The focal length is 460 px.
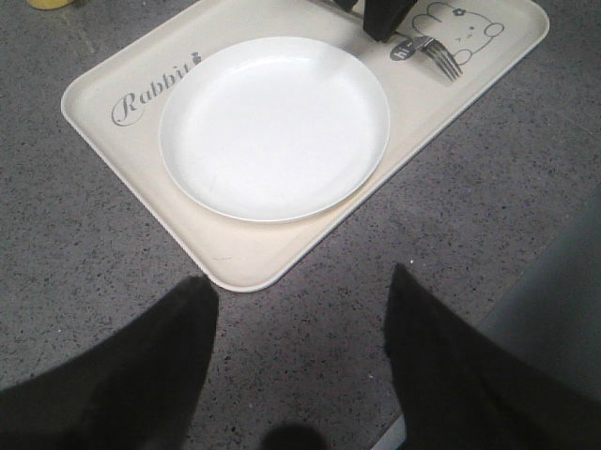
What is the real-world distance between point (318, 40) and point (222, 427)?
33.5 cm

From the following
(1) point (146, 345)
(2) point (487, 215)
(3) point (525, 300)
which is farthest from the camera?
(2) point (487, 215)

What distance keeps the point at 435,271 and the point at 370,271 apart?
0.04 m

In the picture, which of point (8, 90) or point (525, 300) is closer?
point (525, 300)

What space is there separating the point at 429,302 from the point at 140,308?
0.27 meters

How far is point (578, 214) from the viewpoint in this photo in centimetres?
33.3

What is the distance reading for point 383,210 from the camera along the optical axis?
34.6cm

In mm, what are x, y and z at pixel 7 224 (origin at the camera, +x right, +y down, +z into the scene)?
(-229, 16, 362)

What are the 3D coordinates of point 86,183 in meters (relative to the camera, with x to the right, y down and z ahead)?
(-0.174, -0.017, 0.376)

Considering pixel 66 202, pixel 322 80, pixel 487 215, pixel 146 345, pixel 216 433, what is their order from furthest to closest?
1. pixel 322 80
2. pixel 66 202
3. pixel 487 215
4. pixel 216 433
5. pixel 146 345

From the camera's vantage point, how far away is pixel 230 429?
28.1 centimetres

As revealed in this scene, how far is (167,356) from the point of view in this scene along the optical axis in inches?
3.53

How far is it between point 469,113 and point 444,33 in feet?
0.31

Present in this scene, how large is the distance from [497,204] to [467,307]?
0.08m

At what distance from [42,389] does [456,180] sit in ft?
1.08

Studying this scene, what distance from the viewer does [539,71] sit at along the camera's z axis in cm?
39.9

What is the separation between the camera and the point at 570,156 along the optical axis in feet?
1.17

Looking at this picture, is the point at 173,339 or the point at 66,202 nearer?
the point at 173,339

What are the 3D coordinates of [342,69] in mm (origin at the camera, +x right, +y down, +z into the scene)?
(35, -116, 398)

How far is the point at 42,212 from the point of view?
0.36m

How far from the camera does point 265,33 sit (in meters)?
0.45

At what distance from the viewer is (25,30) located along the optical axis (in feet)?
1.55

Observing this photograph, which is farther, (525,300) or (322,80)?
(322,80)
